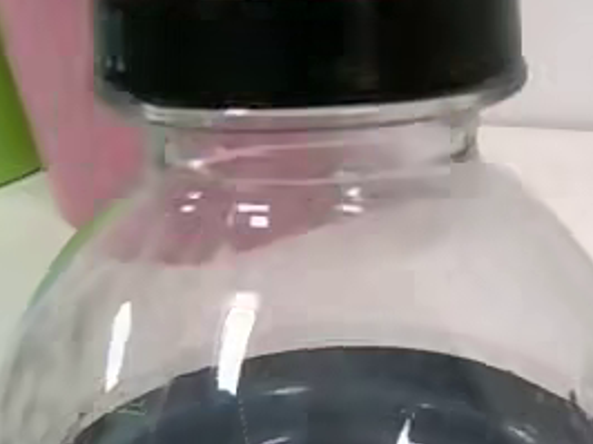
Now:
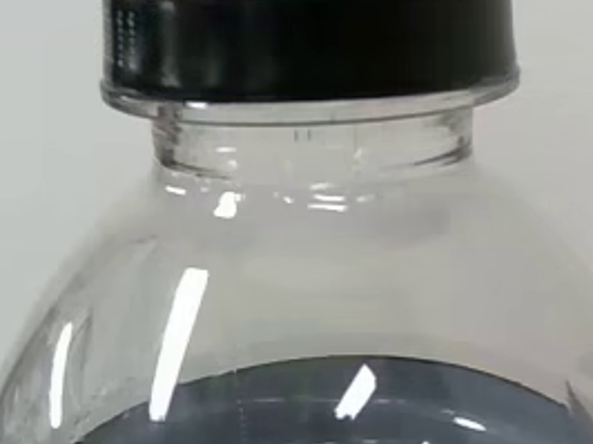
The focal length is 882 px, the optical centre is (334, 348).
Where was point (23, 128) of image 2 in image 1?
out of view
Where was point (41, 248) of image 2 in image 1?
out of view
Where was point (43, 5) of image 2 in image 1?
out of view
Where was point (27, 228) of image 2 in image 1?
out of view
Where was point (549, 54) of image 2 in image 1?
out of view
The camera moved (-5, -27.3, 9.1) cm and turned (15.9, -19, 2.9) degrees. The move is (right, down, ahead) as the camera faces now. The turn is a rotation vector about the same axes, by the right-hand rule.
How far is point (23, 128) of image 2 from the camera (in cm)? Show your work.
Same point in image 1: out of view, so can't triangulate
Estimated depth ≈ 59.1 cm
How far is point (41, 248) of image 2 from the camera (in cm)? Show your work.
Same point in image 1: out of view, so can't triangulate
Estimated depth ≈ 63.7 cm
